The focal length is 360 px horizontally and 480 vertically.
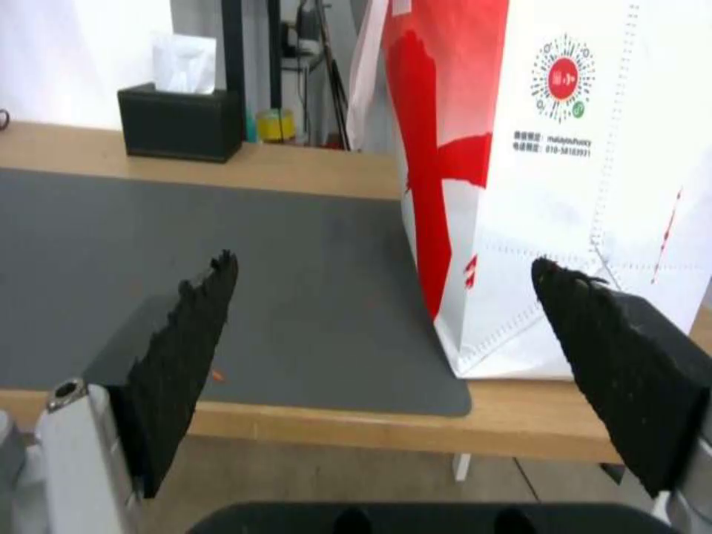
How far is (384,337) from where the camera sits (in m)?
0.381

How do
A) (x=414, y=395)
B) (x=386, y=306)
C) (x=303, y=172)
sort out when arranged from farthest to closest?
1. (x=303, y=172)
2. (x=386, y=306)
3. (x=414, y=395)

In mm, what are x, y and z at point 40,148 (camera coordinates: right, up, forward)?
(-603, 176, 669)

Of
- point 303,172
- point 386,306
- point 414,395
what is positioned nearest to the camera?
point 414,395

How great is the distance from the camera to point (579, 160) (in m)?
0.248

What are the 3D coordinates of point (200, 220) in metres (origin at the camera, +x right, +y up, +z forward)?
(-0.235, 0.057, 0.530)

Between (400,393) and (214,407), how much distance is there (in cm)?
15.8

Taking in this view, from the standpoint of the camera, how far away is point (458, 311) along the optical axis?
0.295 metres

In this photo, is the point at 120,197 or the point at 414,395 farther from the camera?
the point at 120,197

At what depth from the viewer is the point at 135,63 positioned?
0.799m

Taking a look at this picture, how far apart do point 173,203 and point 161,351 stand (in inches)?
21.39

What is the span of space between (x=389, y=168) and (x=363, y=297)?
1.409 feet

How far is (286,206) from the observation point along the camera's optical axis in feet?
1.973

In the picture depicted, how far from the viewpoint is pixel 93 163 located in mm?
649

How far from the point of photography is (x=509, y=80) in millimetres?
233

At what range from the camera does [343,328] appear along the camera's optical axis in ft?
1.265

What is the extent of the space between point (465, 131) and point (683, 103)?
14.1 cm

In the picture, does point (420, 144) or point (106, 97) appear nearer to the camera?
point (420, 144)

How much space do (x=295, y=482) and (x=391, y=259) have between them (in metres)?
0.880

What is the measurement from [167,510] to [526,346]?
3.817 feet

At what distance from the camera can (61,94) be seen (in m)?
0.826

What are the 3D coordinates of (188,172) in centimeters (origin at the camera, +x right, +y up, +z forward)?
(-31.8, 13.9, 66.4)
